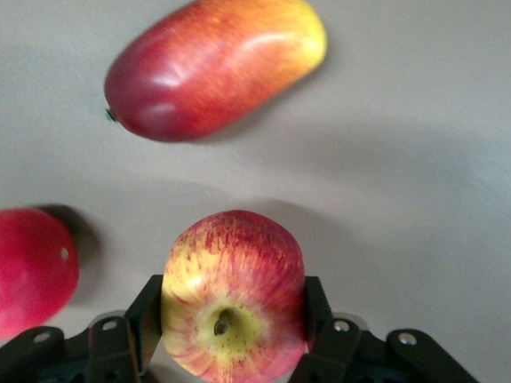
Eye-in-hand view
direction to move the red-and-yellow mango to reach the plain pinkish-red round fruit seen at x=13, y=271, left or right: left
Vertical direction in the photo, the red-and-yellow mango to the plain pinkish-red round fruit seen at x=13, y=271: down.
